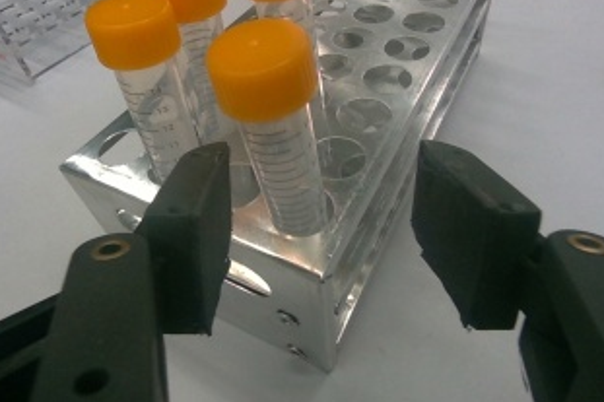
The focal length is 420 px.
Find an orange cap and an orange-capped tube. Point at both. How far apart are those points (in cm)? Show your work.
Orange cap: pixel (131, 24), depth ~ 9.5 cm
Orange-capped tube: pixel (243, 74), depth ~ 7.0 cm
Offset in the image plane ~ 3.4 cm
Depth offset = 9.5 - 7.0 = 2.5 cm
Distance = sqrt(offset in the image plane**2 + depth offset**2) = sqrt(3.4**2 + 2.5**2) = 4.2 cm
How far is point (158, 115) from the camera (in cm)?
11.7
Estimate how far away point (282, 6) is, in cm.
11.7
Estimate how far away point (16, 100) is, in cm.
31.1
